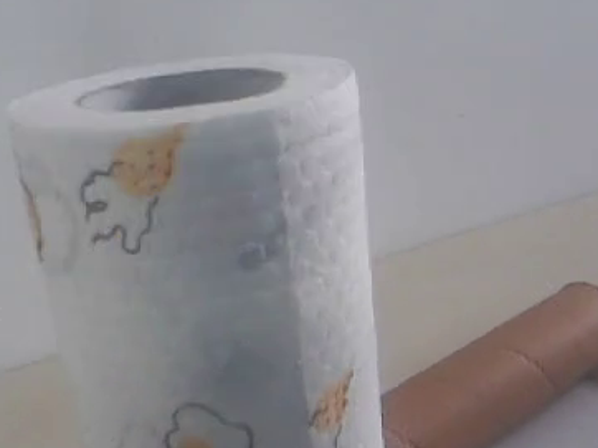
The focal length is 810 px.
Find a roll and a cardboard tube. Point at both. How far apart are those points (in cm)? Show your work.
Roll: at (192, 189), depth ≈ 15.9 cm
Cardboard tube: at (483, 390), depth ≈ 43.3 cm
Difference across the image ≈ 14.5 cm
Depth difference = 43.3 − 15.9 = 27.4 cm
Distance = √(difference across the image² + depth difference²) = √(14.5² + 27.4²) = 31.0 cm
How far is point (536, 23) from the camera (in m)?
0.685
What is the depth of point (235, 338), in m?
0.172
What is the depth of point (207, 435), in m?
0.179
